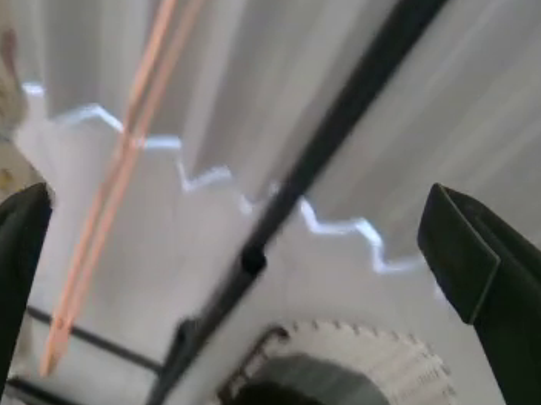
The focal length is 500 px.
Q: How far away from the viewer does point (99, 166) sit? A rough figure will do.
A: 1.23 metres.
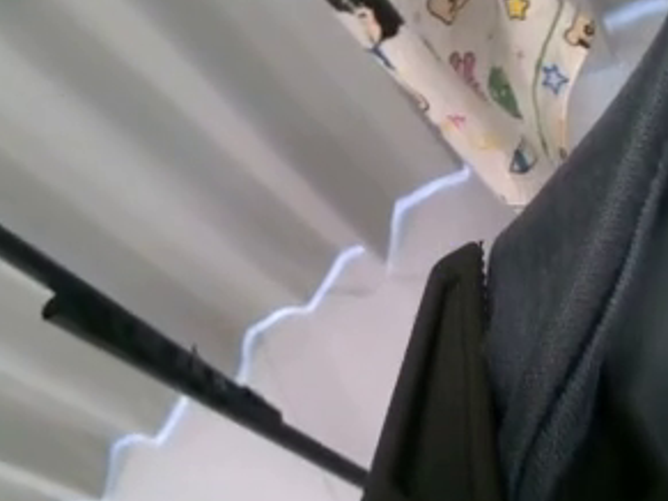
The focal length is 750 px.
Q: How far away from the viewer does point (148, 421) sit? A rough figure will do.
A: 1.52 metres.
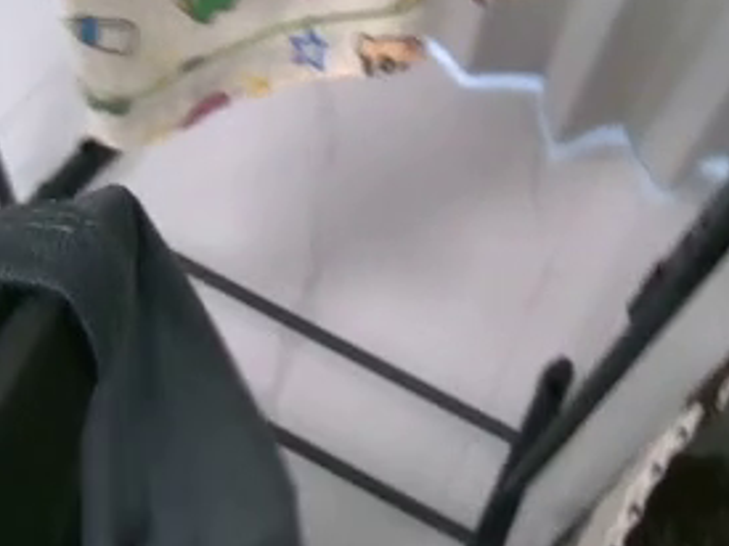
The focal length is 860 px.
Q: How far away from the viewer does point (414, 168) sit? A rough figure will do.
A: 1.25 metres.
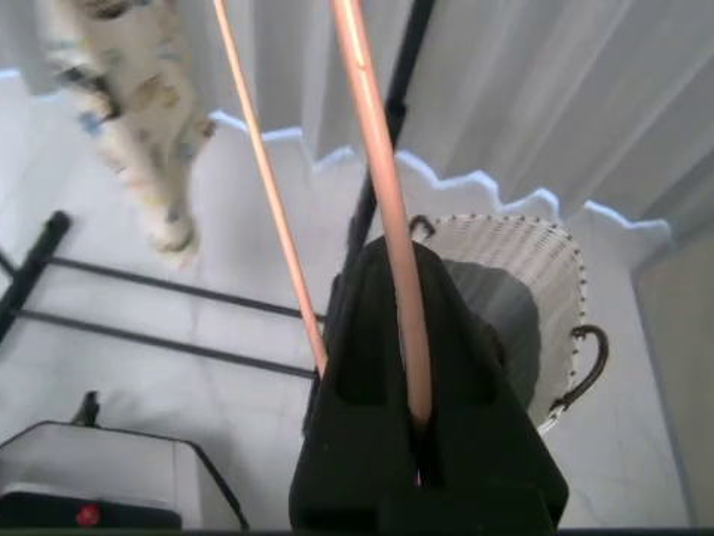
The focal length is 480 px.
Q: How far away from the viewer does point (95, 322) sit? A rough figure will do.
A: 1.06 metres.
